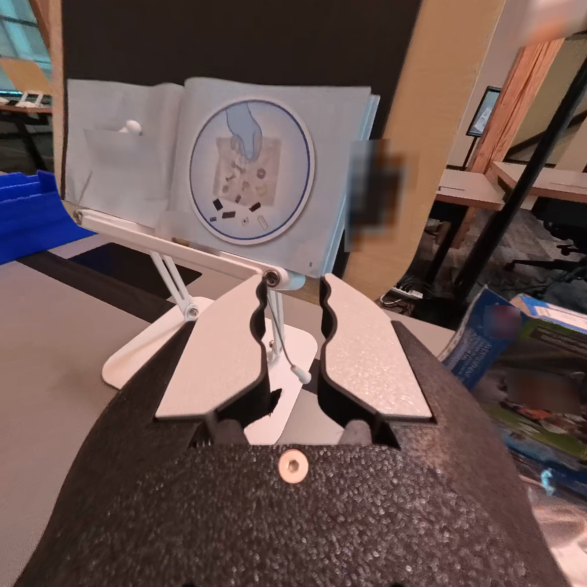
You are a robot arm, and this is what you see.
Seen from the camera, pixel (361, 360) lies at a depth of 8 cm.
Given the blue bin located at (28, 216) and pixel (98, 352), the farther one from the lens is the blue bin located at (28, 216).
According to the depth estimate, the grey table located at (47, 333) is 33 cm from the camera.
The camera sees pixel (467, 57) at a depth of 12 cm.
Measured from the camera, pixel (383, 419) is 6 cm away.
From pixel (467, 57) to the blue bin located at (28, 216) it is 66 cm.
